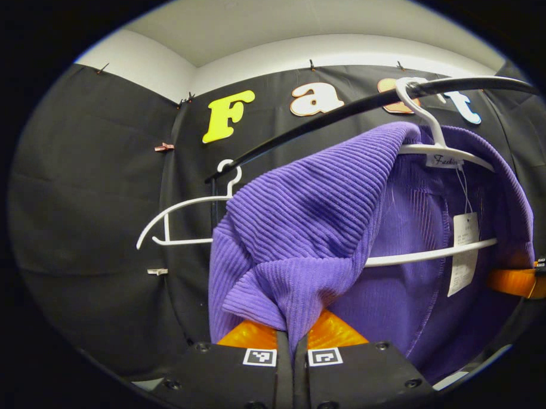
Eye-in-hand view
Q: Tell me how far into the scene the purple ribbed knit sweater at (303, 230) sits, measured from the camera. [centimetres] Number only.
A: 10.0
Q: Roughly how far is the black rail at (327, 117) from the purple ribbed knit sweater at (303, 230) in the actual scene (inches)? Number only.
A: 6.9
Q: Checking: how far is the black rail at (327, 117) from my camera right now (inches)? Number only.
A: 7.9
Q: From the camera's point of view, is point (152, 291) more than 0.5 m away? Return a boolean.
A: True
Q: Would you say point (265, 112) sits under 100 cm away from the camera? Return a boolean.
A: True
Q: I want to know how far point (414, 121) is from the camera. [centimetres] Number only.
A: 56.7
